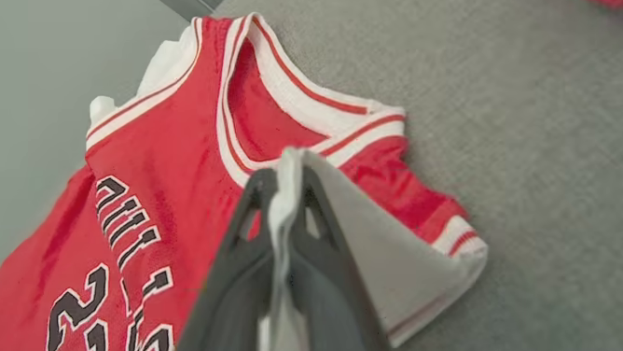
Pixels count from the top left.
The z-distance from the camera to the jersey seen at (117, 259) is thirty centimetres.
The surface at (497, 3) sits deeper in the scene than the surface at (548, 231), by five centimetres.
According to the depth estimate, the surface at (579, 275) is fifteen centimetres from the camera.
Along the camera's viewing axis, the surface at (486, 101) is nineteen centimetres out.
